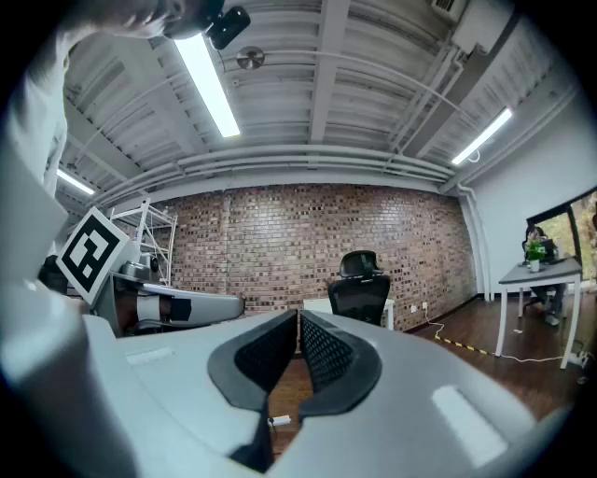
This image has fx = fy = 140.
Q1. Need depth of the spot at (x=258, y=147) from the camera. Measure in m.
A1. 1.51 m

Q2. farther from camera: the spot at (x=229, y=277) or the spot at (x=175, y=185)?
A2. the spot at (x=175, y=185)

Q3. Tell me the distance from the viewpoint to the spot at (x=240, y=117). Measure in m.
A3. 1.36 m

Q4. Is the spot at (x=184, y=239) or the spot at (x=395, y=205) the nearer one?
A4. the spot at (x=184, y=239)

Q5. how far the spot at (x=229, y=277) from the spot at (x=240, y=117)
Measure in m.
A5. 2.05 m

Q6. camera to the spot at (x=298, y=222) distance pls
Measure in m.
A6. 1.84 m

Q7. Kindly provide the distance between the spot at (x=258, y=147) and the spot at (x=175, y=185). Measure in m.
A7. 1.77 m

